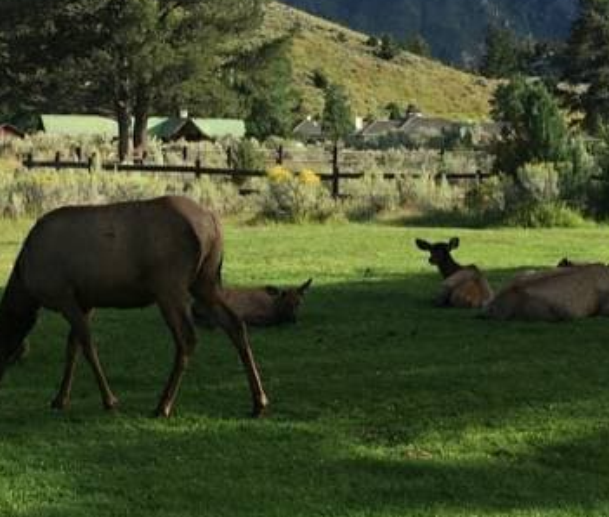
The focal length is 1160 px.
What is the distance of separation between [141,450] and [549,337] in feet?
15.4

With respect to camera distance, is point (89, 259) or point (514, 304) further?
point (514, 304)

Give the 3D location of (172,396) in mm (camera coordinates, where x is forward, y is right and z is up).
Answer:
(7435, -850, -889)

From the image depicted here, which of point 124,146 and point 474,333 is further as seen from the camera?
point 124,146

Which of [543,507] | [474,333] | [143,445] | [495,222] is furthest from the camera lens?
[495,222]

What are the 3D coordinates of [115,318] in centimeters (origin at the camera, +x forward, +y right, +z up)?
(1140, -187, -59)

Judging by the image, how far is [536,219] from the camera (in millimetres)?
23088

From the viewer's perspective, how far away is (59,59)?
50.4 meters

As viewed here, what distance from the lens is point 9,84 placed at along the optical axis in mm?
52516

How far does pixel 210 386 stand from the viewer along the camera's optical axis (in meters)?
8.29

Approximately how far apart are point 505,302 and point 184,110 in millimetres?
45310

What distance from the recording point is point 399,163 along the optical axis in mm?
49857

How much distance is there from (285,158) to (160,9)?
951 cm

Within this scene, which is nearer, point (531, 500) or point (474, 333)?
point (531, 500)

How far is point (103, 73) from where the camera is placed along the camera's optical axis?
49933mm

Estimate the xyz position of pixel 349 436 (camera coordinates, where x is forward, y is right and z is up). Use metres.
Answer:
(6.96, 0.27, -1.07)

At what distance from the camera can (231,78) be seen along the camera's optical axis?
180ft

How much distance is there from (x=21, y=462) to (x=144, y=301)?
1664 mm

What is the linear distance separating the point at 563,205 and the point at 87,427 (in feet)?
59.1

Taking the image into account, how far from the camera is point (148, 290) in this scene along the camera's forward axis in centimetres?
758

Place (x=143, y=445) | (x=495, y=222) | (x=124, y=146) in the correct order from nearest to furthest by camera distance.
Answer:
(x=143, y=445) → (x=495, y=222) → (x=124, y=146)

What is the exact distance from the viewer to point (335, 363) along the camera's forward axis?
30.0 ft

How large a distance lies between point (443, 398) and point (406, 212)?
59.9ft
